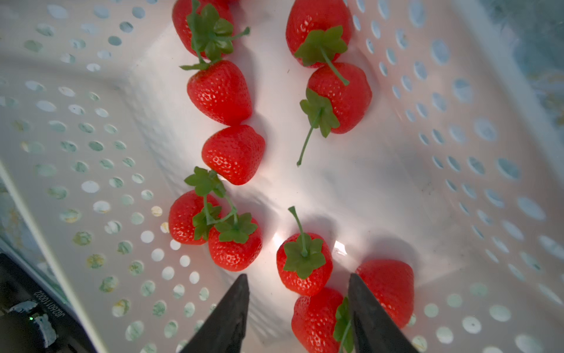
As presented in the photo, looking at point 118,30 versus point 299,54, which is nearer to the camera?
point 299,54

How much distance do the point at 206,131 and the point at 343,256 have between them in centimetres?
15.0

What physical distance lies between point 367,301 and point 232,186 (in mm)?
129

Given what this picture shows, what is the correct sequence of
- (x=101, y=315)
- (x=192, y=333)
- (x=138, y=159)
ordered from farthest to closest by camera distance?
1. (x=138, y=159)
2. (x=192, y=333)
3. (x=101, y=315)

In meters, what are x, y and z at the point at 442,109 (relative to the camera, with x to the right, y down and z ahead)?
(0.068, -0.027, 0.089)

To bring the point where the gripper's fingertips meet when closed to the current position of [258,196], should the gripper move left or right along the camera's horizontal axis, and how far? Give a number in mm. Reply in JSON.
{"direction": "left", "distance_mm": 28}

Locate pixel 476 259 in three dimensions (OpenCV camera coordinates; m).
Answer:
(0.130, 0.057, 0.138)

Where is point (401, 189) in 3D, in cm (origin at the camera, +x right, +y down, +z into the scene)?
(8.0, 1.1, 14.4)

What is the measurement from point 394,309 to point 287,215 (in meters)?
0.091

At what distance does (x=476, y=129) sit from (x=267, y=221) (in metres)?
0.139

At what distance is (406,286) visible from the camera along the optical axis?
13.1 cm

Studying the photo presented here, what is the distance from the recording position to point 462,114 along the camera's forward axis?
0.258ft

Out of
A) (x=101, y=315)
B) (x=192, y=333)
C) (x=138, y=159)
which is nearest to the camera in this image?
(x=101, y=315)

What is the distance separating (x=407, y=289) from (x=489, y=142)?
0.330 feet

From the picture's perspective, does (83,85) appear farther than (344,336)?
Yes

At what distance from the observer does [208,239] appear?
0.491ft

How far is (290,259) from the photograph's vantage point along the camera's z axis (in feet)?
0.428

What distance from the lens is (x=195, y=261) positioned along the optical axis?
0.177 m

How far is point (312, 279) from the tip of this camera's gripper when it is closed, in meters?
0.041

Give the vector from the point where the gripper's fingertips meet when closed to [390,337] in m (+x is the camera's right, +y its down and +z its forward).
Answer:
(0.030, -0.004, -0.035)

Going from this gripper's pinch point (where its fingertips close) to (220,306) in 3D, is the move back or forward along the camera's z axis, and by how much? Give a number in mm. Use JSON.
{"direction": "back", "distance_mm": 23}

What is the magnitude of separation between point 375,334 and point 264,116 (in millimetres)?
140

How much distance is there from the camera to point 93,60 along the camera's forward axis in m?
0.161

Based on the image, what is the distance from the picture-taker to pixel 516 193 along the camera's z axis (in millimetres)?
75

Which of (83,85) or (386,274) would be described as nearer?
(386,274)

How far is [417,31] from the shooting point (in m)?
0.077

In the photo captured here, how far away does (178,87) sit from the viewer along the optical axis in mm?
172
